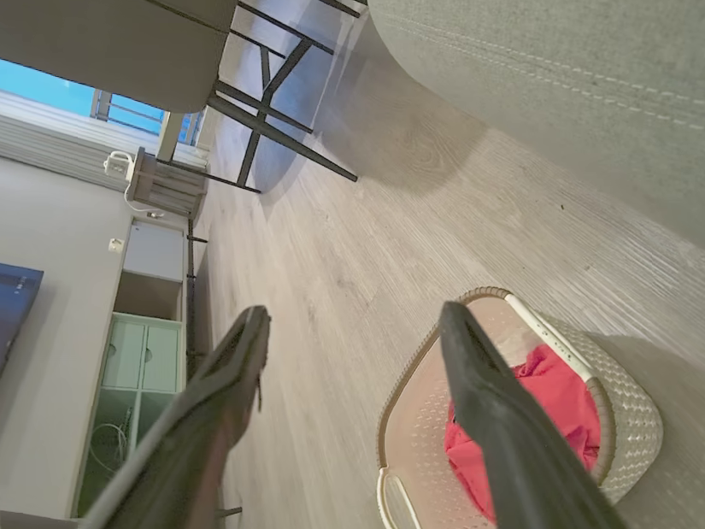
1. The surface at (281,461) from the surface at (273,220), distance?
2.9 ft
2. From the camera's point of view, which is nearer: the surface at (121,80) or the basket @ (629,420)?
the basket @ (629,420)
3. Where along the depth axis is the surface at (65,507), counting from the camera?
5.3 ft
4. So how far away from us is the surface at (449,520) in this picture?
1.7 ft
